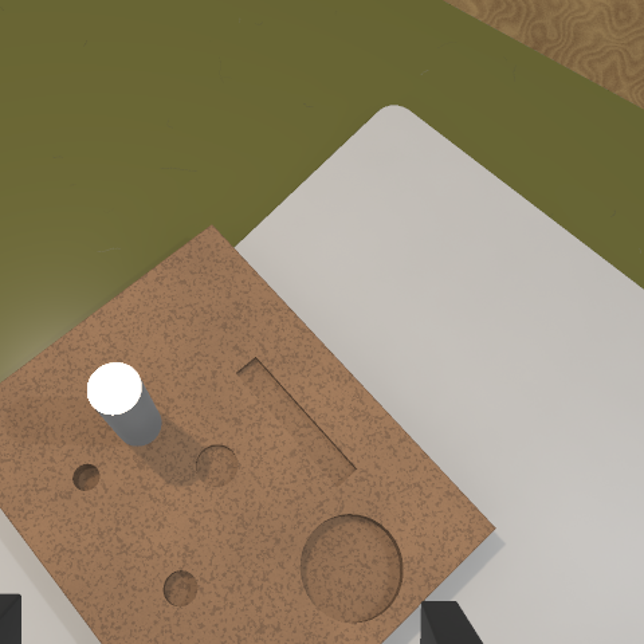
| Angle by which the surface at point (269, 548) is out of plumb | 90° |
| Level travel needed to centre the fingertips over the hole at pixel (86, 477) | 74 millimeters |
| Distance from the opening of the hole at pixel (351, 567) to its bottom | 7 millimeters |
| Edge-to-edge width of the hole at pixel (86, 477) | 10 millimeters |
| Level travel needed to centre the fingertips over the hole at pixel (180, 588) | 23 millimeters |
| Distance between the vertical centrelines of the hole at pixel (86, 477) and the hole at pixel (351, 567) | 100 millimeters |
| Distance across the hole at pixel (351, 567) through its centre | 37 millimeters |
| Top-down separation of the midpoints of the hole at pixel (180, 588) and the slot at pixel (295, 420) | 72 millimeters |
